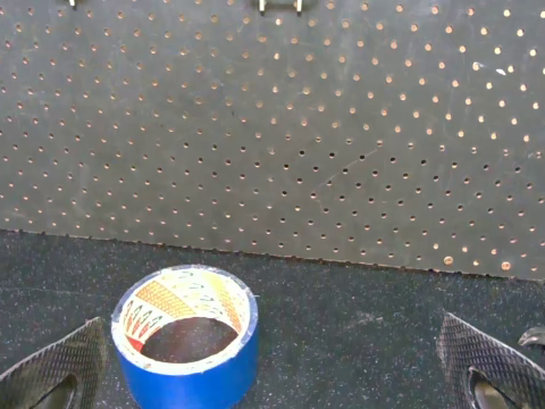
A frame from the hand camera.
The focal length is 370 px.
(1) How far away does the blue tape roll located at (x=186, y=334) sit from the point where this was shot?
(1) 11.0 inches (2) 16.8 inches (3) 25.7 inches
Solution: 1
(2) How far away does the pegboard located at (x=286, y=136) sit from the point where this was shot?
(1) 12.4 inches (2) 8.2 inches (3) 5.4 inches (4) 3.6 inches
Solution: 1
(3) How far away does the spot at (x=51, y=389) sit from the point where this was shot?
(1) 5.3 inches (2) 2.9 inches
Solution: 2
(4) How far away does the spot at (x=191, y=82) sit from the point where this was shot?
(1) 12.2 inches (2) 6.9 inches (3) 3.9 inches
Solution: 1
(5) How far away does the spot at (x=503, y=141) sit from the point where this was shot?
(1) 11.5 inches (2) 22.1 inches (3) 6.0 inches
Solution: 1
